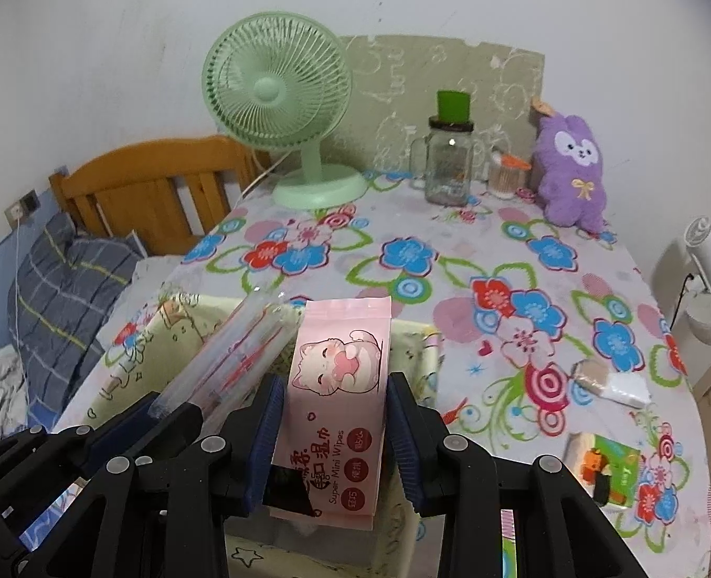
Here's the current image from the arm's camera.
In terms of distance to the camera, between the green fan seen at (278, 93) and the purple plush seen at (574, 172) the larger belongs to the purple plush.
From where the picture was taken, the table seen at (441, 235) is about 0.440 m away.
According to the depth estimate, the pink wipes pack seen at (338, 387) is 0.116 m from the camera.
